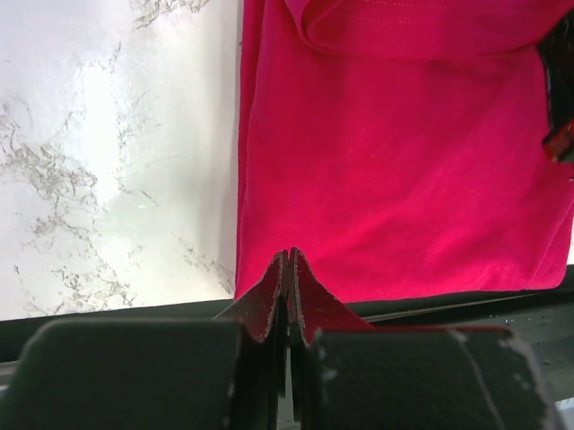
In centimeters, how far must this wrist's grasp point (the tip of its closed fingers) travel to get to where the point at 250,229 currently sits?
4.1

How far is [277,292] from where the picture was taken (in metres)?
0.10

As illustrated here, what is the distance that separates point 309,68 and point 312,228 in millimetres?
83

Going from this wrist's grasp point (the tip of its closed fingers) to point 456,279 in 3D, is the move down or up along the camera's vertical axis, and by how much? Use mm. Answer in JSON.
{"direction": "down", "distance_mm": 23}

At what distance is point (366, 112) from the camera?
0.18 metres

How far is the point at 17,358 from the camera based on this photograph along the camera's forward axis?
0.18 meters

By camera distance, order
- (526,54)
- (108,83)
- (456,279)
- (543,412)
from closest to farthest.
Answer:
(543,412) → (108,83) → (526,54) → (456,279)

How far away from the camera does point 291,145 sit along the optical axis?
0.586ft

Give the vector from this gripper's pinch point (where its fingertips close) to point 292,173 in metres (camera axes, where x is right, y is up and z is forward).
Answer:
(0.002, 0.041, 0.034)

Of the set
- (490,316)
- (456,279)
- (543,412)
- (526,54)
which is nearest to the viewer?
(543,412)

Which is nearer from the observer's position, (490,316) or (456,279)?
(456,279)

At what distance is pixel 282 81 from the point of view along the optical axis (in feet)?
0.55

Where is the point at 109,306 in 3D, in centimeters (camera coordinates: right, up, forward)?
(-9.8, -4.9, 18.7)

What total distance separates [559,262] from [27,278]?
329 millimetres

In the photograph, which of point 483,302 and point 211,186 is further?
point 483,302

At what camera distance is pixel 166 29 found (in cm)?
15.4

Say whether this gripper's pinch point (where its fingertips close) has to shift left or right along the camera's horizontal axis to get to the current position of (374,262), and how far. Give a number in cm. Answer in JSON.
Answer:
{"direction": "right", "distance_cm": 5.2}

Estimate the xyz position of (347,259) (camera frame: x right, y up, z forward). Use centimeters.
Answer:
(3.3, -2.6, 21.0)

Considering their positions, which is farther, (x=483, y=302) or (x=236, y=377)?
(x=483, y=302)

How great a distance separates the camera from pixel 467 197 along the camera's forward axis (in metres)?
0.22

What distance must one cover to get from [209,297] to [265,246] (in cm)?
4.8

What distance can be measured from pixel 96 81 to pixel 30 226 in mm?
75

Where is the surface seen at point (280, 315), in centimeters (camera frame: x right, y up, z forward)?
(-0.3, -2.4, 8.3)

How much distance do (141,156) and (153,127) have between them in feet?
0.05

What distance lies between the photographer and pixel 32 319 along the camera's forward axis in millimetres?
178

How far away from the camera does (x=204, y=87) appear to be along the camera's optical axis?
16.6cm

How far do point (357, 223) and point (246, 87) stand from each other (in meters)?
0.10
